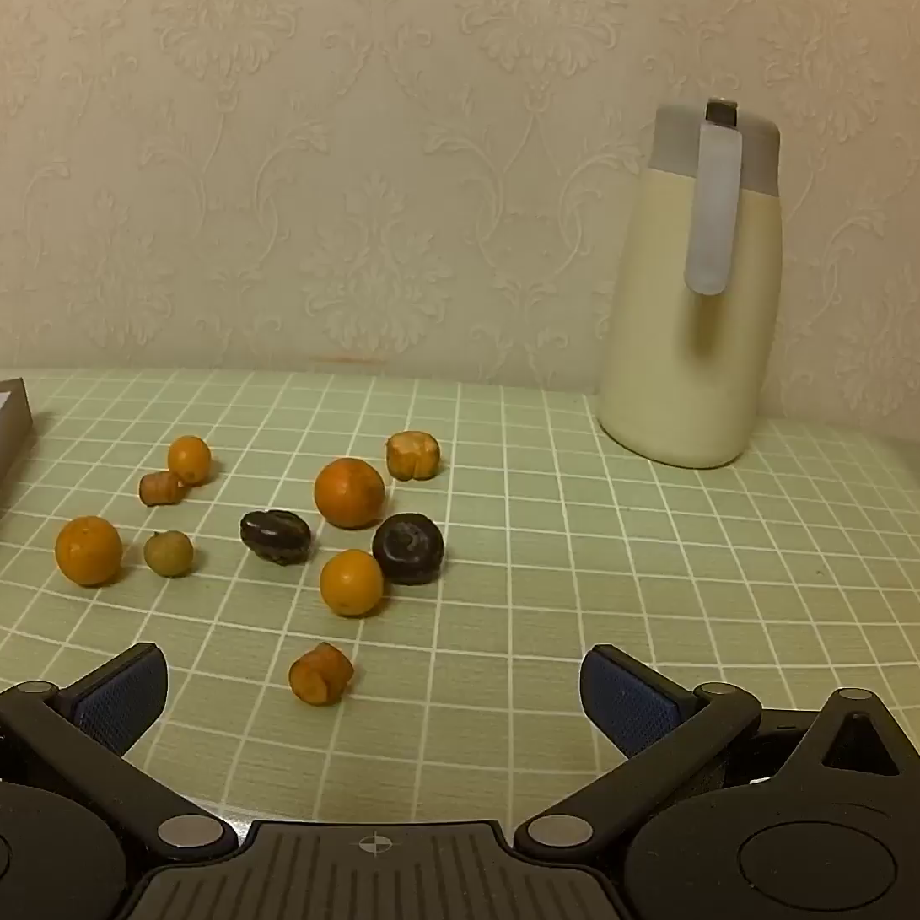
Input: Counting the smaller orange near (x=350, y=578) and the cream thermos jug, how many lie further left in the image than the cream thermos jug: one or none?
Output: one
Input: Suppose the arm on whichever side of the frame is closer handles the cream thermos jug. Is that the left-side arm?
Output: no
Input: If the cream thermos jug were laid flat and centered on top of the smaller orange near (x=350, y=578), would it overhang the edges?
Output: yes
Input: Once the picture is rotated 180 degrees, which would have the larger top-origin y pixel value, the cream thermos jug or the smaller orange near (x=350, y=578)?
Output: the cream thermos jug
Input: Reading the photo row by row from the bottom, which of the smaller orange near (x=350, y=578) or the cream thermos jug would you reach first?
Output: the smaller orange
